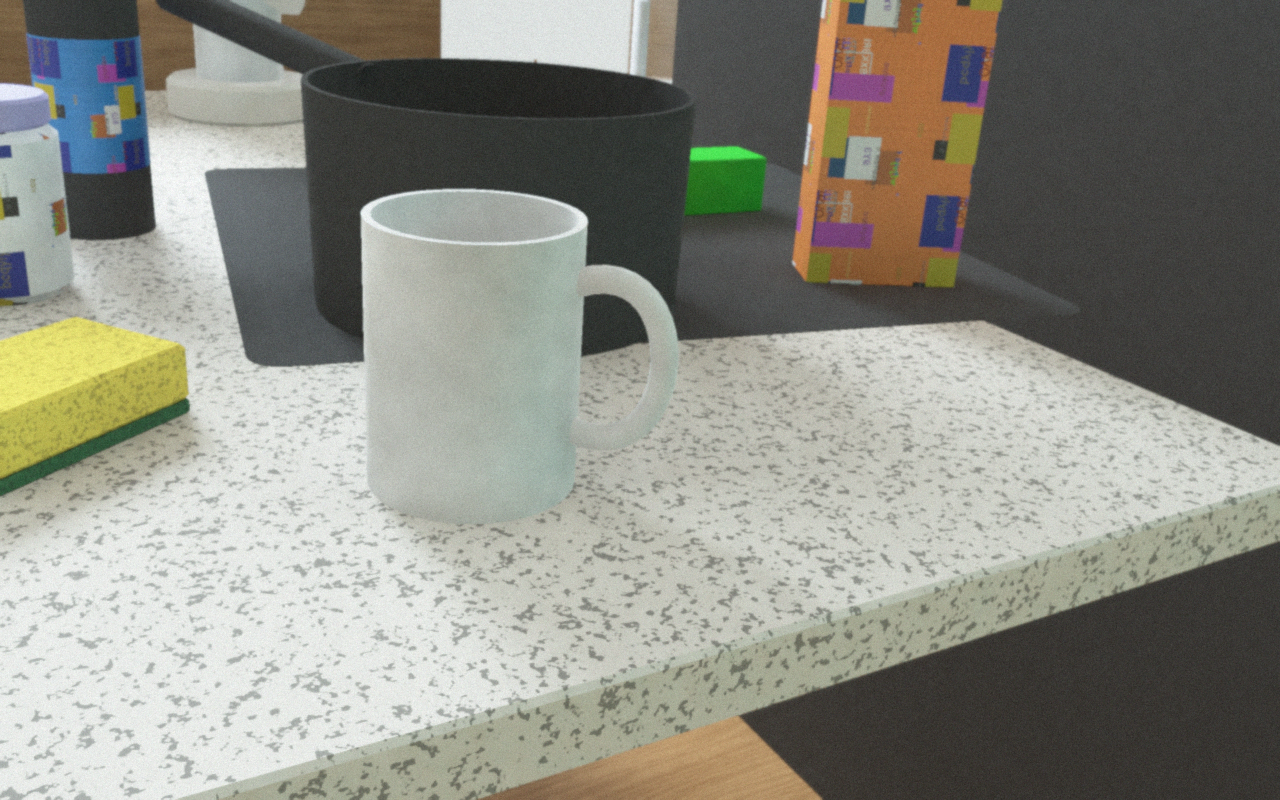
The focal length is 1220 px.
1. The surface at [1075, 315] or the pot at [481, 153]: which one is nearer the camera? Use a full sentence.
Looking at the surface at [1075, 315] and the pot at [481, 153], the camera sits closer to the pot at [481, 153].
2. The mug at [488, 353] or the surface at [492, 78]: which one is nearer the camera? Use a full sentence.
Looking at the mug at [488, 353] and the surface at [492, 78], the camera sits closer to the mug at [488, 353].
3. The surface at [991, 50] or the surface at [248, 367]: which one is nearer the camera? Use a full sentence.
Looking at the surface at [991, 50] and the surface at [248, 367], the camera sits closer to the surface at [248, 367].
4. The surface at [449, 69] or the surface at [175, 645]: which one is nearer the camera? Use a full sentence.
Looking at the surface at [449, 69] and the surface at [175, 645], the camera sits closer to the surface at [175, 645].
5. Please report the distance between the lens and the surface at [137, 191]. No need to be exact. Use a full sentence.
The estimated depth of the surface at [137, 191] from the camera is 0.73m.
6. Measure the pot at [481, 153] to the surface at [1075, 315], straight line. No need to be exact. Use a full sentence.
Taking depth into account, the pot at [481, 153] and the surface at [1075, 315] are 0.67m apart.
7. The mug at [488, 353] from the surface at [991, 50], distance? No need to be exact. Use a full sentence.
Measured in 3D, the distance from the mug at [488, 353] to the surface at [991, 50] is 0.42m.
